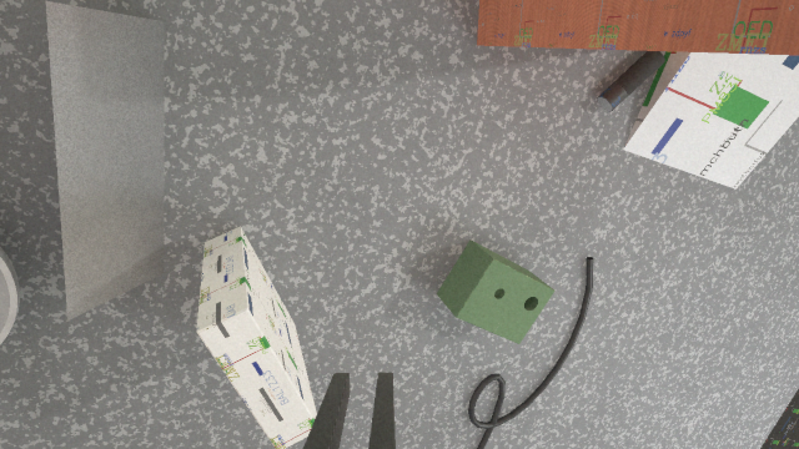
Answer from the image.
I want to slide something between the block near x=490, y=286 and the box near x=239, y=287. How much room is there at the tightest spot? 105 millimeters
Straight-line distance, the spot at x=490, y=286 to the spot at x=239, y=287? 173 millimeters
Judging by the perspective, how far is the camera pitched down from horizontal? 62 deg
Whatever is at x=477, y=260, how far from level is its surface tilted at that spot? 90 deg
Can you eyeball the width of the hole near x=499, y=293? 8 millimeters
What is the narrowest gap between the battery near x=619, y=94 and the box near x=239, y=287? 258 millimeters
